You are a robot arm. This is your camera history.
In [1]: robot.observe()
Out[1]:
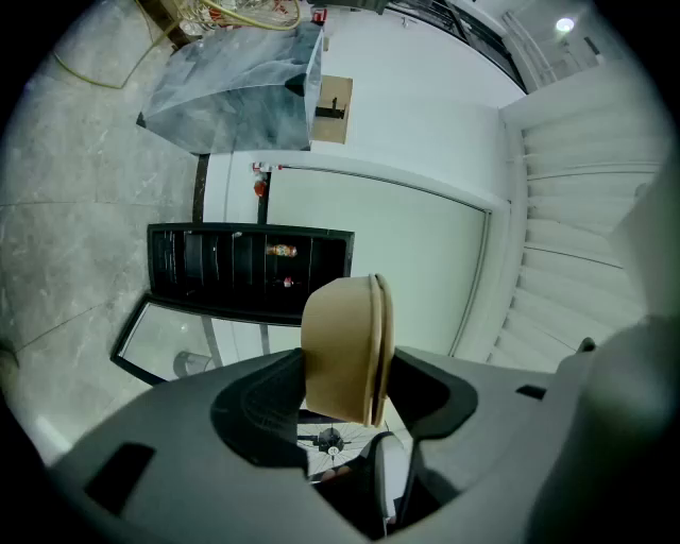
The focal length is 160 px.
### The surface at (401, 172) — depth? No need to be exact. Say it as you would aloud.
one hundred nine centimetres

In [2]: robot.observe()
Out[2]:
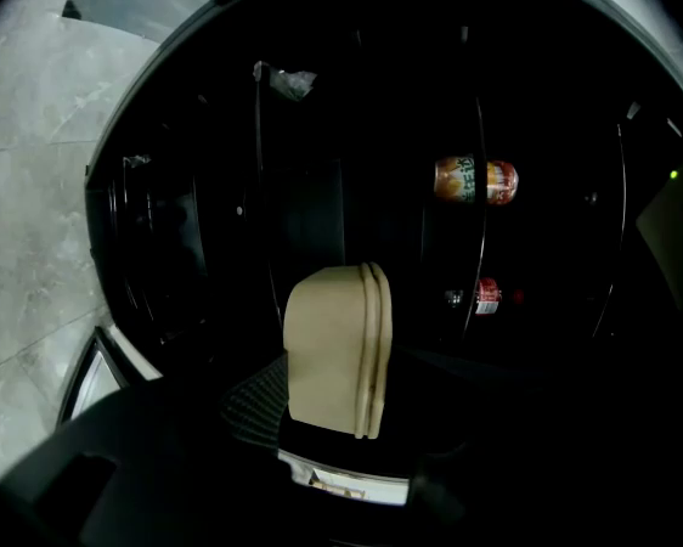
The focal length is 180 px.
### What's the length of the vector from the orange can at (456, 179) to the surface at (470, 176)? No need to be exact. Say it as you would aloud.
two centimetres

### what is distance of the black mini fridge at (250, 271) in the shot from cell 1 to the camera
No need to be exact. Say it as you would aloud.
ninety-three centimetres

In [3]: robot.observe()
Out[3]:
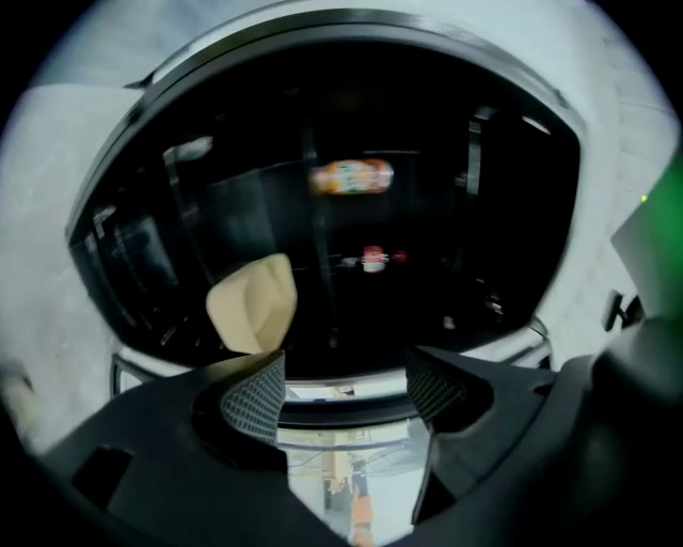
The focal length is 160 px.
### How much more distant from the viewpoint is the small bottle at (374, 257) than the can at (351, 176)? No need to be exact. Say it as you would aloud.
seven centimetres

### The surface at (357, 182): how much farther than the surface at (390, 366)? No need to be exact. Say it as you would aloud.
six centimetres

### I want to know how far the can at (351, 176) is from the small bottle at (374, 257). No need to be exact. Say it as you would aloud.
seventeen centimetres

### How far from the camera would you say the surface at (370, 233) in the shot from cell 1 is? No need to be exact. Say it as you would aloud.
one hundred thirty-four centimetres

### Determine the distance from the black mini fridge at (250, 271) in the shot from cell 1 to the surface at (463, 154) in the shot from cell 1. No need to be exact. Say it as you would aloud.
two hundred one centimetres

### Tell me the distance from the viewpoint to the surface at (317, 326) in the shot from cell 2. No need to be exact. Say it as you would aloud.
eight centimetres

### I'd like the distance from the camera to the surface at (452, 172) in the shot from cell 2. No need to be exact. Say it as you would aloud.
twenty-one centimetres

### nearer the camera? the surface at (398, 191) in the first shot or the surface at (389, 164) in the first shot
the surface at (389, 164) in the first shot

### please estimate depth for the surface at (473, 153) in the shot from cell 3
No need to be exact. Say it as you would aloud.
seventeen centimetres

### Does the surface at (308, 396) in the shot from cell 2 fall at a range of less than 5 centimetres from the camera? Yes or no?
no

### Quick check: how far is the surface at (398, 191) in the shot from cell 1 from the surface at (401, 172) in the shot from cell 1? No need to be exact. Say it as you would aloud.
twenty-two centimetres

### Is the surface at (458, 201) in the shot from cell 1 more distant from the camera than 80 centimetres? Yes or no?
yes

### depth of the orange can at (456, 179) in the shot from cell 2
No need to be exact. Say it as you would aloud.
twenty-one centimetres

